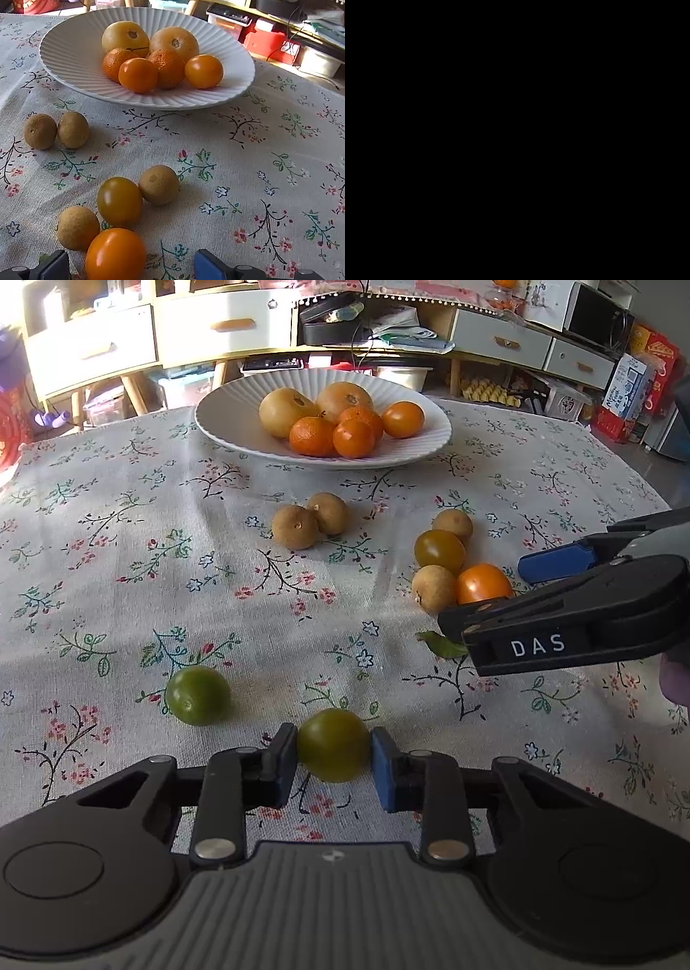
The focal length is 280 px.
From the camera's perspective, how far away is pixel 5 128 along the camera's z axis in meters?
0.20

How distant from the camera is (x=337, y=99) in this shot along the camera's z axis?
33.9 cm

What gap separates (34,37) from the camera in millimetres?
313

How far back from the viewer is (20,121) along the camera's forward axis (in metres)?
0.21

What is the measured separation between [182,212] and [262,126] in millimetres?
127

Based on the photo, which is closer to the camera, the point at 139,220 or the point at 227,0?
the point at 139,220

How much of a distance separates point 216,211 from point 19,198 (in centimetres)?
13.0

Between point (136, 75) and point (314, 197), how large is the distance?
0.17 meters

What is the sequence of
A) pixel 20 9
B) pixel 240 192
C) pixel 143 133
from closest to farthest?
pixel 240 192
pixel 143 133
pixel 20 9

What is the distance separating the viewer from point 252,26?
3.588 ft

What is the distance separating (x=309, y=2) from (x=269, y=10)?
0.625 ft

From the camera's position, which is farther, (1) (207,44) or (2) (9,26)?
(2) (9,26)

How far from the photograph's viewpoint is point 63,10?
3.841 feet

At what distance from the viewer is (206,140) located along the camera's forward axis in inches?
8.69

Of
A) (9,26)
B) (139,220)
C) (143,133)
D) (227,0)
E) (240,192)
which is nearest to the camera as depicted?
(139,220)

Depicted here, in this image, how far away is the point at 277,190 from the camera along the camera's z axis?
8.08 inches

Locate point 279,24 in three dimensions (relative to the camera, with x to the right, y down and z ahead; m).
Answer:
(0.452, -0.491, 1.034)

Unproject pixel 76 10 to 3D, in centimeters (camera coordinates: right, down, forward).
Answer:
(-41.4, -61.9, 115.0)

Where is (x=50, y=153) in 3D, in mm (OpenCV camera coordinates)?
(-90, 8, 195)

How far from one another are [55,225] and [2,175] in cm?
6.0

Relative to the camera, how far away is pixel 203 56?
9.12 inches

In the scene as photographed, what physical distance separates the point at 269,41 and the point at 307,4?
0.795 feet

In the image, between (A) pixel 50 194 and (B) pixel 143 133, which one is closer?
(A) pixel 50 194
